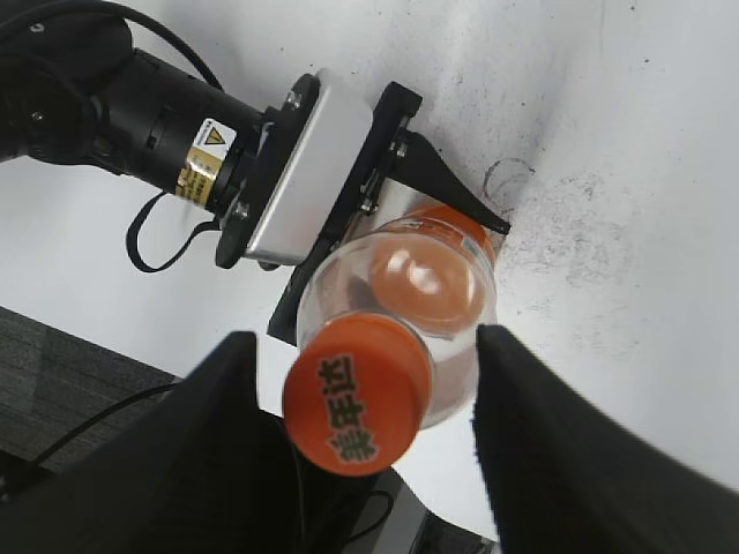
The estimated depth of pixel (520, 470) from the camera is 9.1 cm.
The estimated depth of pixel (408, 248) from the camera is 15.6 cm.
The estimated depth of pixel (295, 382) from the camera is 10.8 cm.
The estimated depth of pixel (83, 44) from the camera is 23.8 cm.
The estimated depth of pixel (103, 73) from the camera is 24.1 cm.
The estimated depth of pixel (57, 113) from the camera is 23.7 cm.
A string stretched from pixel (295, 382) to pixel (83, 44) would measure 20.1 cm.
